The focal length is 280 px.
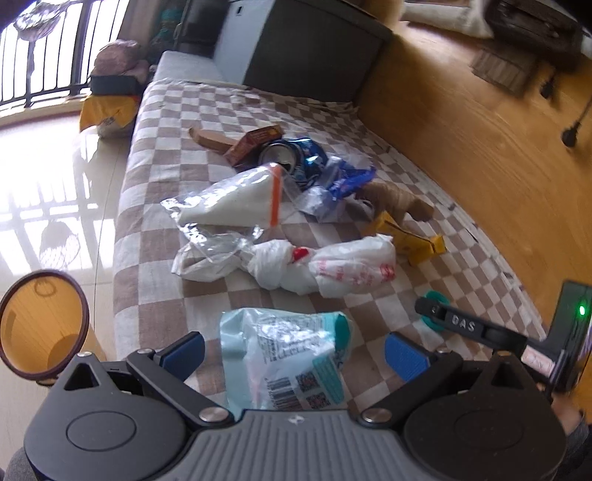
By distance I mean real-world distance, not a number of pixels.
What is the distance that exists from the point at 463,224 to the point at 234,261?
1.635 feet

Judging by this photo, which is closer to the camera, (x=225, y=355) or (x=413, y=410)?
(x=413, y=410)

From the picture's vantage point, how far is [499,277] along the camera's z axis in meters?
0.43

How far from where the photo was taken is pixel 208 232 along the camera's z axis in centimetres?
24.6

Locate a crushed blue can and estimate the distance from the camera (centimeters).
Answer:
(292,157), 33.7 centimeters

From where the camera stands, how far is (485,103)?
1.331 ft

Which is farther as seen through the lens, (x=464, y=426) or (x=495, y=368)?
(x=495, y=368)

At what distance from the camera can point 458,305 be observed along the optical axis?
345 mm

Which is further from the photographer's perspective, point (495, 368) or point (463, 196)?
point (463, 196)

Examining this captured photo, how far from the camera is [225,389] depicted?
17.4cm

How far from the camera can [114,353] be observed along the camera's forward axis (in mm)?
609

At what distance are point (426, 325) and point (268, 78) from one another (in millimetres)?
683

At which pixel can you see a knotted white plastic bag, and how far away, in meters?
(333, 268), 0.227 meters

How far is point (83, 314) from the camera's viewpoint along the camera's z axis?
1.341 ft

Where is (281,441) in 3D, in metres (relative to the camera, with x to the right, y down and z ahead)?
(-0.003, 0.037, 0.052)

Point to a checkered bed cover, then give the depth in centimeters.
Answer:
(177, 174), 30.3 centimeters

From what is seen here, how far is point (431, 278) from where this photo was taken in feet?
1.17

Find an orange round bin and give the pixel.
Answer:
(40, 326)

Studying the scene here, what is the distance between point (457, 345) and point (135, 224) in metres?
0.39

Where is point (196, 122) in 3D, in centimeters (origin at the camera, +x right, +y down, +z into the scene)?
(-17.4, -25.8, 41.3)

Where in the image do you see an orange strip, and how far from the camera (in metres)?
(275, 197), 0.258 metres

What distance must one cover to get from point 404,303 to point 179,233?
0.26 metres

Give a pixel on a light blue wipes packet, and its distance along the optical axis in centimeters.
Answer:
(288, 355), 15.9 centimeters
